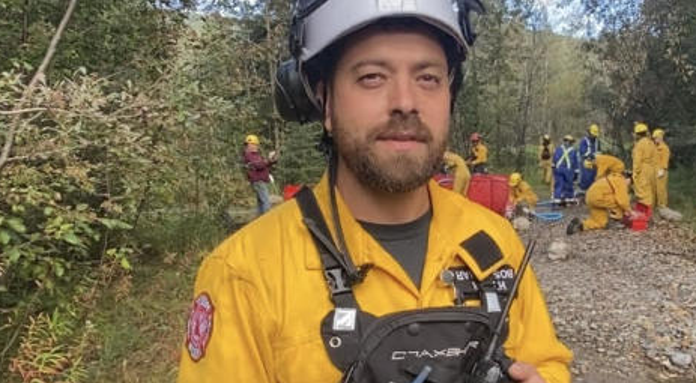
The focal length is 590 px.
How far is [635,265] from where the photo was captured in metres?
9.83

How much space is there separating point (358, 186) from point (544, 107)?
40.5m

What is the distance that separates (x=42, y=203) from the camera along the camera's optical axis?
4.45m

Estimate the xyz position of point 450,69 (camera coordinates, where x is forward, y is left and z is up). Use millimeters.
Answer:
(1875, -334, 384)

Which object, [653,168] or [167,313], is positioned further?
[653,168]

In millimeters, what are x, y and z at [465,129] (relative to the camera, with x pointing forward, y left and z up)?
(29616, -6066, 3083)

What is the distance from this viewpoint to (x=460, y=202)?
1.81 metres

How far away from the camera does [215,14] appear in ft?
29.6

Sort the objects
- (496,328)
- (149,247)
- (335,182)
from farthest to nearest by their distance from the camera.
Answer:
(149,247)
(335,182)
(496,328)

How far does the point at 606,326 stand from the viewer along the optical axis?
7.17m

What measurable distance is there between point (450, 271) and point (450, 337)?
204mm

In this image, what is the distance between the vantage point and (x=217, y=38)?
8.87 m

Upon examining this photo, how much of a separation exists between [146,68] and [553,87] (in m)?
37.6

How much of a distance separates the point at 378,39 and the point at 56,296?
6587mm

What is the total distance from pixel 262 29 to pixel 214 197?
10938 millimetres

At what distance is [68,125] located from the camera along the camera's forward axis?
13.9 feet

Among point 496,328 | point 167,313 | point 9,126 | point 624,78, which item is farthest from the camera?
point 624,78

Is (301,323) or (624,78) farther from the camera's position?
(624,78)

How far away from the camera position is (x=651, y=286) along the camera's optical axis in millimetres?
8573

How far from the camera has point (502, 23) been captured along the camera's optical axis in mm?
30411

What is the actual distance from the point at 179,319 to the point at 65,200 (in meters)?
2.18

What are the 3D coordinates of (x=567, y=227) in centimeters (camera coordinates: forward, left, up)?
(1329, -517, -85)

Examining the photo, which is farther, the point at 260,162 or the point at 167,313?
the point at 260,162
